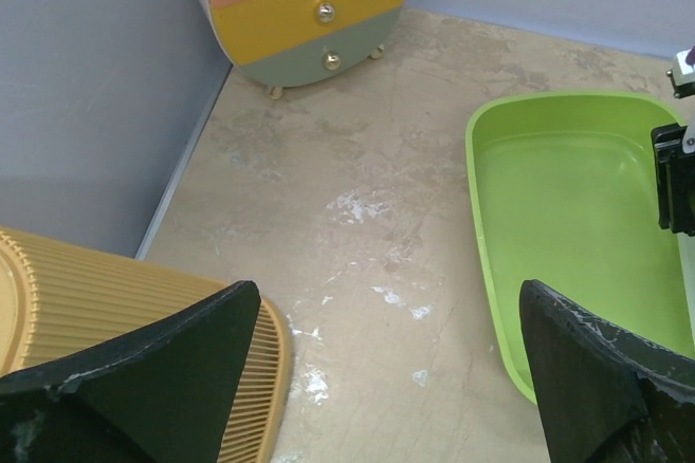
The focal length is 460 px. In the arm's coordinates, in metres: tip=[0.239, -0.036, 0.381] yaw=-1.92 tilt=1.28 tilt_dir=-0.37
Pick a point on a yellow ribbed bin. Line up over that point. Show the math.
Yellow ribbed bin: at (56, 296)
Where the gripper would land: (381, 384)
Offset right in the picture ≈ -0.153 m
Offset up in the picture ≈ 0.011 m
Picture right, in the arm's axes = (cos(yaw), sin(yaw)) = (cos(-1.92), sin(-1.92)) = (-0.342, -0.940)
Picture up, in the arm's axes = (-sin(yaw), cos(yaw)) = (0.940, -0.342)
Move = offset right × picture right + offset up × picture up = -0.153 × (-0.342, -0.940) + 0.011 × (0.940, -0.342) = (0.063, 0.140) m
Target = tip + move = (0.239, -0.036) + (0.063, 0.140) = (0.302, 0.104) m
Distance to move = √(0.063² + 0.140²) = 0.154 m
Lined up before the move (within 0.02 m)? 0.154 ≥ 0.02, so no
